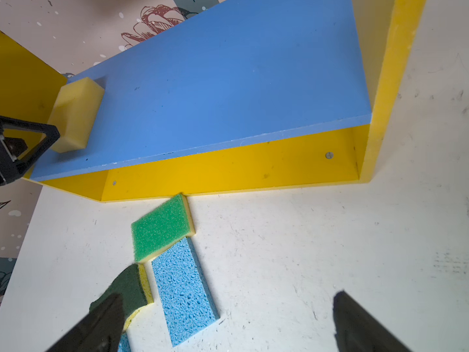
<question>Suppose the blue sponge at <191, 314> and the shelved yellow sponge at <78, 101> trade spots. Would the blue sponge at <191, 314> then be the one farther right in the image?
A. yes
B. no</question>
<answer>B</answer>
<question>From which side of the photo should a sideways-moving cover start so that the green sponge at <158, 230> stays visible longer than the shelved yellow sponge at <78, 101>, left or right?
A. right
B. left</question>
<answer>B</answer>
